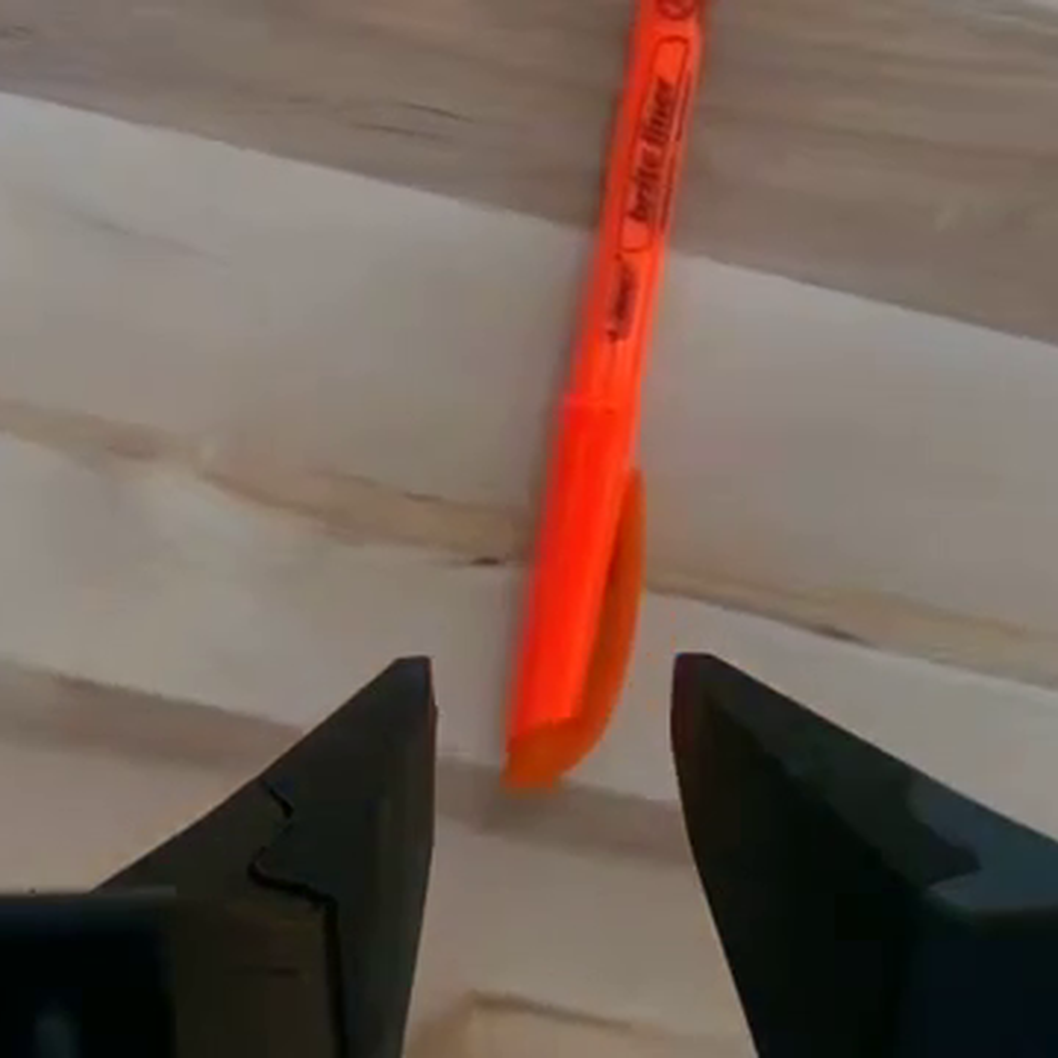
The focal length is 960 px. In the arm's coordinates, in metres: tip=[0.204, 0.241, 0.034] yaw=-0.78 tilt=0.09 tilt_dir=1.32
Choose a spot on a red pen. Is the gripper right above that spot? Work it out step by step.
Red pen: pixel (592, 412)
Going straight down, the gripper lands at: (555, 579)
Gap right in the picture ≈ 0.005 m
Gap up in the picture ≈ 0.026 m
Picture right, in the arm's axes = (cos(yaw), sin(yaw)) = (cos(-0.78), sin(-0.78)) = (0.711, -0.703)
Picture up, in the arm's axes = (-sin(yaw), cos(yaw)) = (0.703, 0.711)
Move = gap right × picture right + gap up × picture up = 0.005 × (0.711, -0.703) + 0.026 × (0.703, 0.711) = (0.022, 0.015) m
Target = tip + move = (0.204, 0.241) + (0.022, 0.015) = (0.226, 0.256) m
Length of the move = √(0.022² + 0.015²) = 0.027 m
Lined up (within 0.02 m)? 0.027 ≥ 0.02, so no
